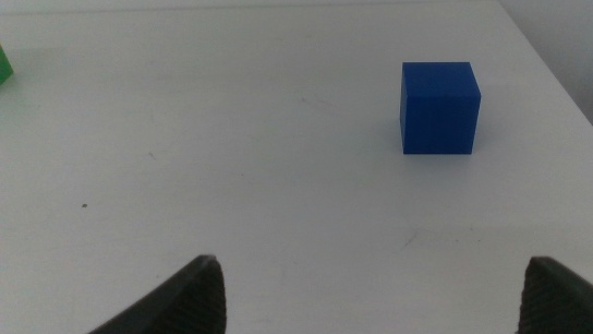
(1) Q: how far are the fingertips from the blue cube? Roughly is fine.
Solution: 0.24 meters.
